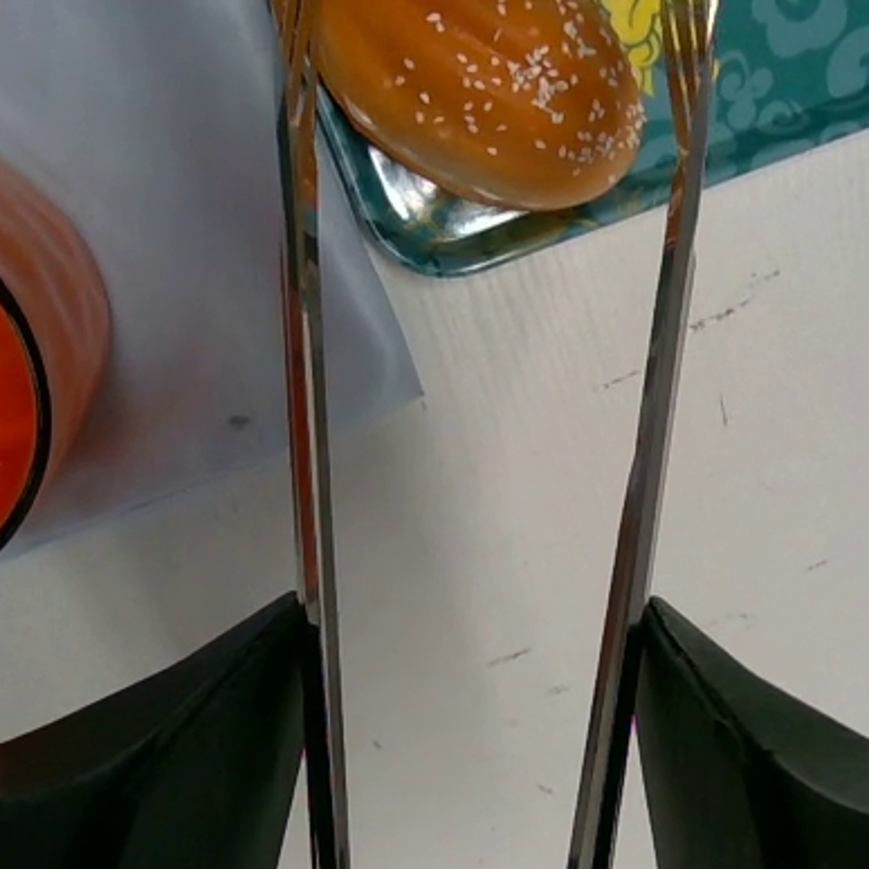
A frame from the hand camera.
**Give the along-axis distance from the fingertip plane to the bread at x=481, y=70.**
Approx. 10.7 cm.

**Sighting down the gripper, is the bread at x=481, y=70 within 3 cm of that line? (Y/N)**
N.

